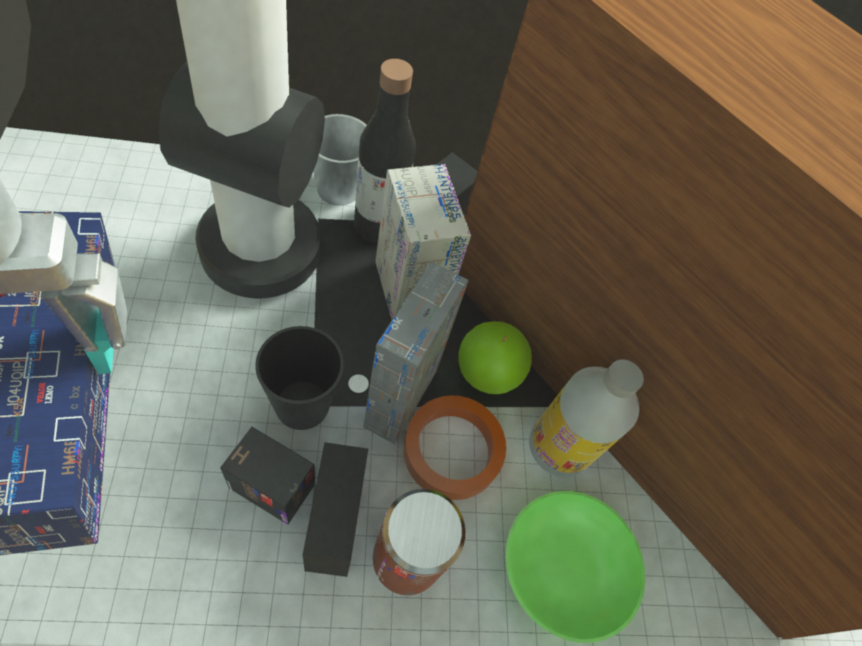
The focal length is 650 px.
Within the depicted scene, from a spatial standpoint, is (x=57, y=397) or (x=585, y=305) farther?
(x=585, y=305)

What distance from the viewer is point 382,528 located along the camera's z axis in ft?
1.667

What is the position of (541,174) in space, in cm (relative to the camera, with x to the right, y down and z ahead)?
(9.6, -12.9, 56.1)

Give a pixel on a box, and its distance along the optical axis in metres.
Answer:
(335, 509), 0.544 metres

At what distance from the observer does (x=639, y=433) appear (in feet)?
2.087

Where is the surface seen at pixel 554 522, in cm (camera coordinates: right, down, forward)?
(12.3, 19.8, 64.2)

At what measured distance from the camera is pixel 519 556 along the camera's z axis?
0.616 m

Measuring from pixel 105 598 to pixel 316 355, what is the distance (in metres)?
0.277

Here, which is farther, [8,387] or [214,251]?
[214,251]

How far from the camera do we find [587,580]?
62.1cm

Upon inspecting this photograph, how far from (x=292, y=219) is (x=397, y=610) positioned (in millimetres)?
408

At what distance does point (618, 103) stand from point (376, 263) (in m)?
0.380

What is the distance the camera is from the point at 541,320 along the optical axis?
0.673 metres

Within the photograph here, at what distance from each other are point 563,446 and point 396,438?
16.6 centimetres

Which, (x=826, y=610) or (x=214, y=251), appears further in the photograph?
(x=214, y=251)

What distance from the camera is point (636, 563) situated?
617 mm

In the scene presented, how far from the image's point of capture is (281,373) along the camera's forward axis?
0.648 metres

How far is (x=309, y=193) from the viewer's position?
0.814m
